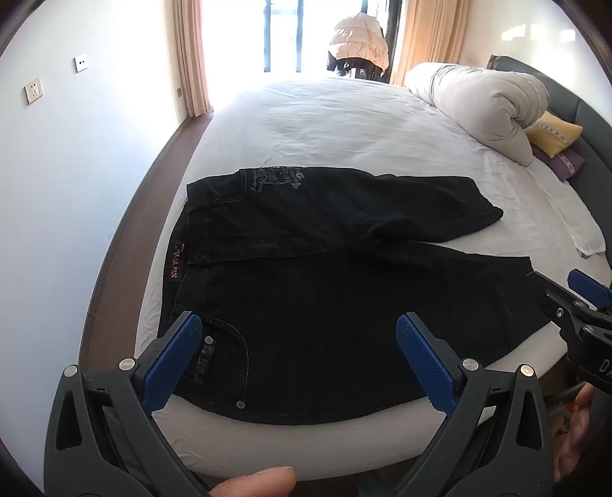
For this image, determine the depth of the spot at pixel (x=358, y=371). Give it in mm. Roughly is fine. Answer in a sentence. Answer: The spot at pixel (x=358, y=371) has a depth from the camera of 277 mm.
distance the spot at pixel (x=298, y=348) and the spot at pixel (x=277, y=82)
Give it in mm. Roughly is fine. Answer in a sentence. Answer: The 3D distance between the spot at pixel (x=298, y=348) and the spot at pixel (x=277, y=82) comes to 1358 mm.
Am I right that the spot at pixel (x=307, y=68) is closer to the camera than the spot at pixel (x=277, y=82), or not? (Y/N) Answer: N
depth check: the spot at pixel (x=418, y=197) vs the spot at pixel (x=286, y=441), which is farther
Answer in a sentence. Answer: Seen from the camera, of the spot at pixel (x=418, y=197) and the spot at pixel (x=286, y=441) the further one is the spot at pixel (x=418, y=197).
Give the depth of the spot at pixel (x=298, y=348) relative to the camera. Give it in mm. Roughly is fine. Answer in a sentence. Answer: Seen from the camera, the spot at pixel (x=298, y=348) lies at a depth of 293 mm.
